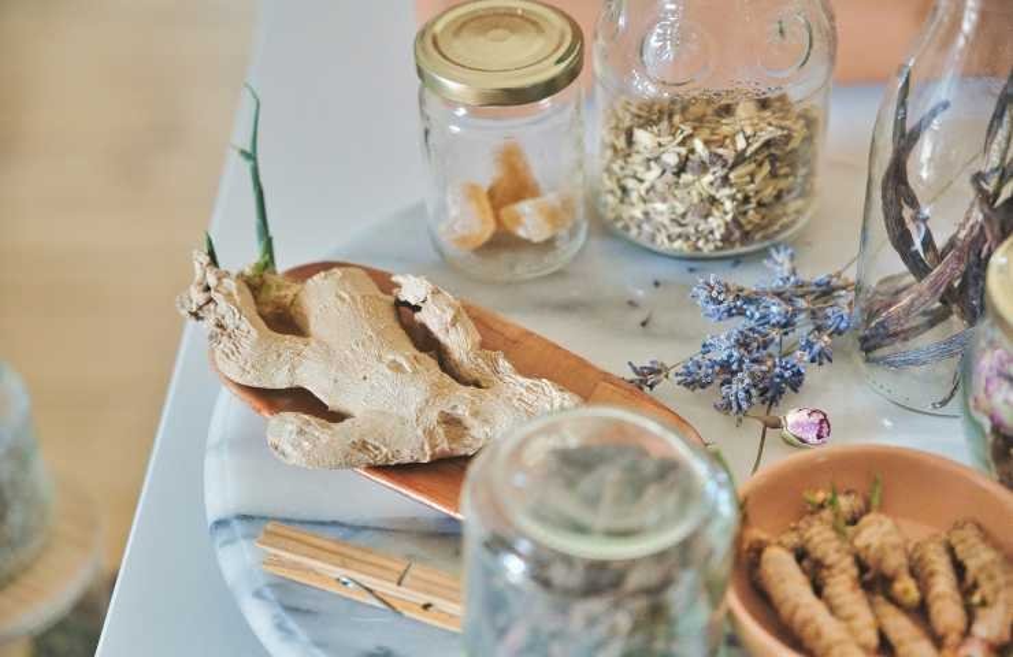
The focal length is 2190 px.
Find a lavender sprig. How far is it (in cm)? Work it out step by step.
Location: (761, 334)
Edges: (646, 389), (852, 282)
Size in the image = √((852 − 646)² + (389 − 282)²) = 232 px
True size ≈ 8.2 cm
Distance from the camera = focal length × true size / size in the image = 2190 × 8.2 / 232 = 77.4 cm
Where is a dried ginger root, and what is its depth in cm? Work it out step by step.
Location: (362, 367)
Edges: (178, 304), (578, 403)
Size in the image = √((578 − 178)² + (403 − 304)²) = 412 px
True size ≈ 13.8 cm
Distance from the camera = focal length × true size / size in the image = 2190 × 13.8 / 412 = 73.4 cm
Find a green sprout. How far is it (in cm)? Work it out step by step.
Location: (258, 192)
Edges: (248, 84), (264, 271)
Size in the image = √((264 − 248)² + (271 − 84)²) = 188 px
True size ≈ 6.6 cm
Distance from the camera = focal length × true size / size in the image = 2190 × 6.6 / 188 = 76.9 cm
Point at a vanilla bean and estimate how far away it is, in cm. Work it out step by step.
Location: (902, 188)
Edges: (905, 70), (919, 278)
Size in the image = √((919 − 905)² + (278 − 70)²) = 208 px
True size ≈ 7.1 cm
Distance from the camera = focal length × true size / size in the image = 2190 × 7.1 / 208 = 74.8 cm
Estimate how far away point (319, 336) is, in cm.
74.5
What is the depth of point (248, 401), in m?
0.746
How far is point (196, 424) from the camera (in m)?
0.786
